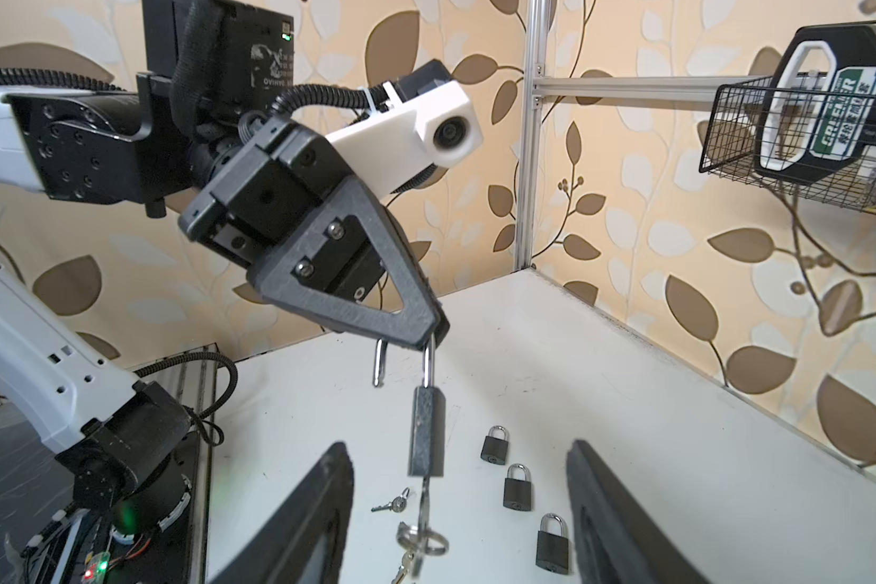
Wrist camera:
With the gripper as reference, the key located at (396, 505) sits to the left.
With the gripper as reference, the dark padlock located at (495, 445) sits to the right.
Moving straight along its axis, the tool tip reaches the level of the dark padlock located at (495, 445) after 0.25 metres.
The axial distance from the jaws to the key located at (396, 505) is 0.19 metres.
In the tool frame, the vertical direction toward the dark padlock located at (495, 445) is down.
